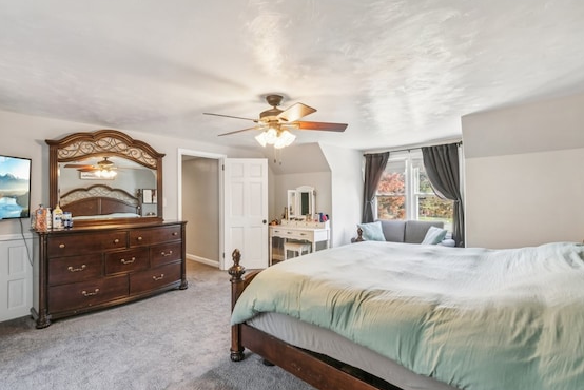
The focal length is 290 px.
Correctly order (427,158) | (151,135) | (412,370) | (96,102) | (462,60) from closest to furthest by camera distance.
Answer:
1. (412,370)
2. (462,60)
3. (96,102)
4. (151,135)
5. (427,158)

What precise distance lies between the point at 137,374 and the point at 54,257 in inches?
67.6

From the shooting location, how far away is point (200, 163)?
584cm

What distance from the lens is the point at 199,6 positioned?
4.56 ft

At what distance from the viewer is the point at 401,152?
5.57 m

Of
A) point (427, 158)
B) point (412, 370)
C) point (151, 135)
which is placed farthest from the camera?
point (427, 158)

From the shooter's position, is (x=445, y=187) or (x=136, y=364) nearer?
(x=136, y=364)

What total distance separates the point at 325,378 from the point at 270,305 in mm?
564

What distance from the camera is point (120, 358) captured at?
8.00 ft

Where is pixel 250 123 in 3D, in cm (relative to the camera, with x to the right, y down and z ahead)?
(-53, -91, 370)

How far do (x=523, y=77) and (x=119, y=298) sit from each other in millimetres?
4654

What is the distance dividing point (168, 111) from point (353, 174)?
3.81m

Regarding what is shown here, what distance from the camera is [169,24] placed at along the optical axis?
1.53 m

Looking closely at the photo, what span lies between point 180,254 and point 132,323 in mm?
1234

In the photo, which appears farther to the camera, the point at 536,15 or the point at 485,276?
the point at 485,276

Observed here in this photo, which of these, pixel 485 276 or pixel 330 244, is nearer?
pixel 485 276

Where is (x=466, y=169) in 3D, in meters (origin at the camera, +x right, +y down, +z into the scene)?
(2.34, -0.35, 3.99)

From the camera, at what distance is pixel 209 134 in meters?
4.35

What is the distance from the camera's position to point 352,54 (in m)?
1.91

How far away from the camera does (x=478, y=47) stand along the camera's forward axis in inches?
73.6

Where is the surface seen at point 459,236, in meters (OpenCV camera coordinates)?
(2.68, 0.66, 4.81)

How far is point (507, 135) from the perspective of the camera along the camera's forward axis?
347cm

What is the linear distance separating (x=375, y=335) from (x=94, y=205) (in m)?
3.69
